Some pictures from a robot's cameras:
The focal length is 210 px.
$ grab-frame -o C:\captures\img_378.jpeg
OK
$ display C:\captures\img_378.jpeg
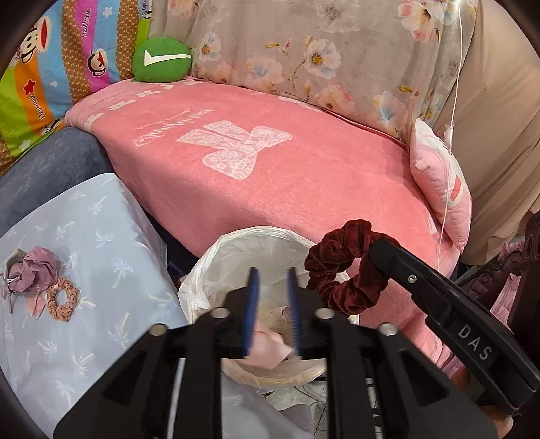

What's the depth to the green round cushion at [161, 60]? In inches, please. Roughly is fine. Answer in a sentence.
The camera's distance to the green round cushion at [161, 60] comes out to 29 in.

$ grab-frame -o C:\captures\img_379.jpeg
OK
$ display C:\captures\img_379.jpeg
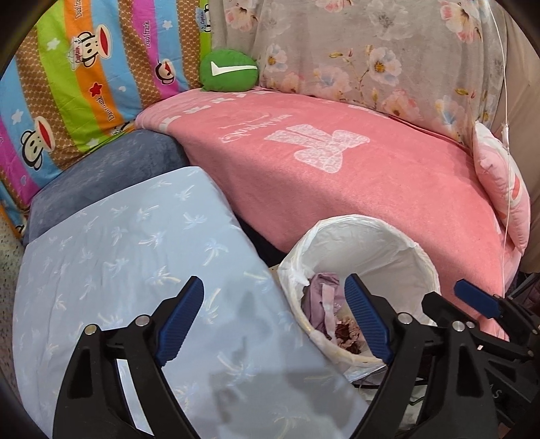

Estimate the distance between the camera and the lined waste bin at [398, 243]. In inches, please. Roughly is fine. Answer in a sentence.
In this image, the depth of the lined waste bin at [398, 243] is roughly 13 in.

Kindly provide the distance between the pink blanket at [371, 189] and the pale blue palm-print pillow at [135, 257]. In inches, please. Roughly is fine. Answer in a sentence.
The 3D distance between the pink blanket at [371, 189] and the pale blue palm-print pillow at [135, 257] comes to 18 in.

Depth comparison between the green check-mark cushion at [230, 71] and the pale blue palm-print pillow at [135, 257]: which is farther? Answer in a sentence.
Comparing how far the green check-mark cushion at [230, 71] and the pale blue palm-print pillow at [135, 257] are from the camera, the farther is the green check-mark cushion.

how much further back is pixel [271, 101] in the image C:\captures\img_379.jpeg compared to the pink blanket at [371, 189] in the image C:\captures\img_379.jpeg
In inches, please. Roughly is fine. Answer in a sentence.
The offset in depth of pixel [271, 101] in the image C:\captures\img_379.jpeg relative to the pink blanket at [371, 189] in the image C:\captures\img_379.jpeg is 17 in.

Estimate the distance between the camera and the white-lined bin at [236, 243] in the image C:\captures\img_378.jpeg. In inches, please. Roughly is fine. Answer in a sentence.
From where the picture was taken, the white-lined bin at [236, 243] in the image C:\captures\img_378.jpeg is about 13 in away.

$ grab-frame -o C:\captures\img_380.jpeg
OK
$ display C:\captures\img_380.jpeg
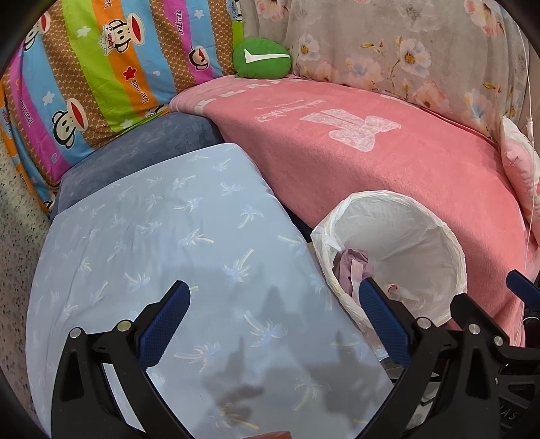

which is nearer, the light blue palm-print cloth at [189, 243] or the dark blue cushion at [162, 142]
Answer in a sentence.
Comparing the light blue palm-print cloth at [189, 243] with the dark blue cushion at [162, 142], the nearer to the camera is the light blue palm-print cloth.

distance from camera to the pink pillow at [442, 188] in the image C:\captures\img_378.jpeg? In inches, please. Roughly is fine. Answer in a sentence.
In camera coordinates, the pink pillow at [442, 188] in the image C:\captures\img_378.jpeg has a depth of 17 in.

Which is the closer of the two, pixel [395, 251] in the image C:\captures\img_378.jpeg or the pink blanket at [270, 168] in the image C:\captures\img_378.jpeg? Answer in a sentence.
Of pixel [395, 251] in the image C:\captures\img_378.jpeg and the pink blanket at [270, 168] in the image C:\captures\img_378.jpeg, the one in front from the camera's view is pixel [395, 251] in the image C:\captures\img_378.jpeg.

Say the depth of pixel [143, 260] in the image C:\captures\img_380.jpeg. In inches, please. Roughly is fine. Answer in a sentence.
The camera's distance to pixel [143, 260] in the image C:\captures\img_380.jpeg comes out to 11 in.

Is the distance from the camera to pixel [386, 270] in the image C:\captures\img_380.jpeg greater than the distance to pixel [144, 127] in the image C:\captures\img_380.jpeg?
no

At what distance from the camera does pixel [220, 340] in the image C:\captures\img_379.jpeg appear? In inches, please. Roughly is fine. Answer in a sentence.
The scene depth at pixel [220, 340] in the image C:\captures\img_379.jpeg is 9 in.

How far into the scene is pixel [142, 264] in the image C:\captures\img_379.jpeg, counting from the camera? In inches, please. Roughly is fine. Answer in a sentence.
Pixel [142, 264] in the image C:\captures\img_379.jpeg sits 11 in from the camera.

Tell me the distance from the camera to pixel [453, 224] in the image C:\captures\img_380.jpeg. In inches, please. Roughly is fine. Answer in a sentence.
As far as I can tell, pixel [453, 224] in the image C:\captures\img_380.jpeg is 10 in from the camera.

